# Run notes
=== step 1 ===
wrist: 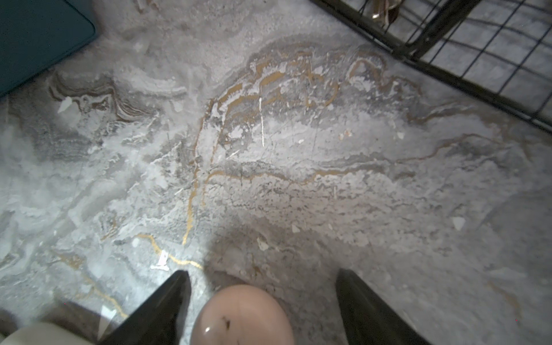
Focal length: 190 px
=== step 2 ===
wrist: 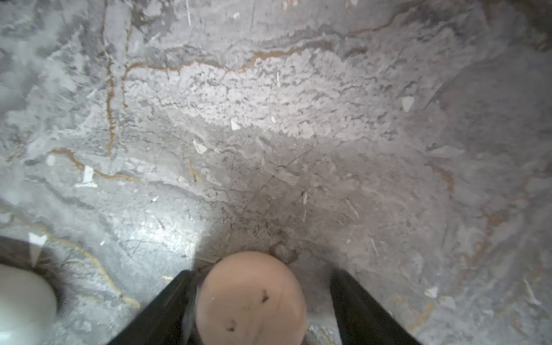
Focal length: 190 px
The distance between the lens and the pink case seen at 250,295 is 7.5 centimeters.
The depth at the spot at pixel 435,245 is 9.2 centimeters.
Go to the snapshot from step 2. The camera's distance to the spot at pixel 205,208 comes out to 9.5 centimeters.
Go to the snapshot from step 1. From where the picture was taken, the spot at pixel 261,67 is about 11.3 centimeters away.
